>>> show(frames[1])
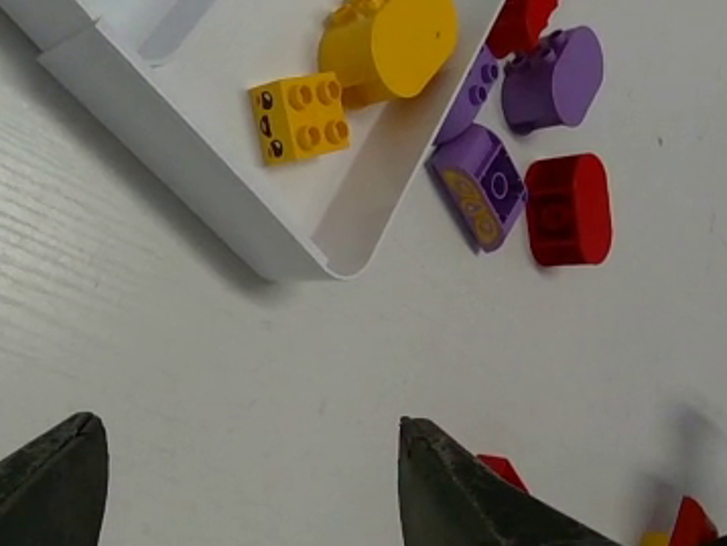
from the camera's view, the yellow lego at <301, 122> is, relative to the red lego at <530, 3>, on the left.
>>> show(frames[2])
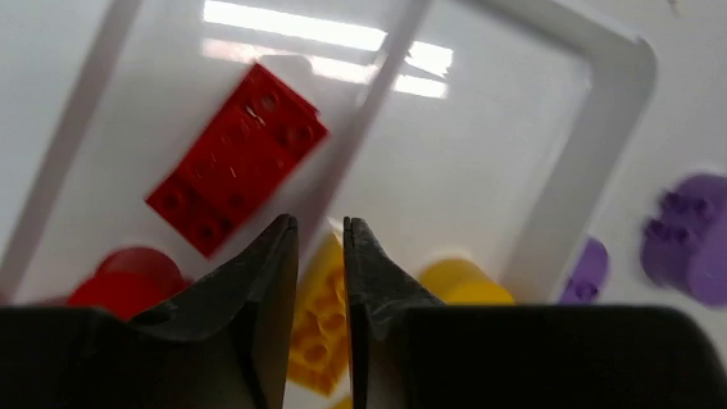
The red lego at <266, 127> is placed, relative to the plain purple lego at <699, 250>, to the left in this shot.
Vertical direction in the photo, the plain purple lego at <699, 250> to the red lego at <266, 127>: up.
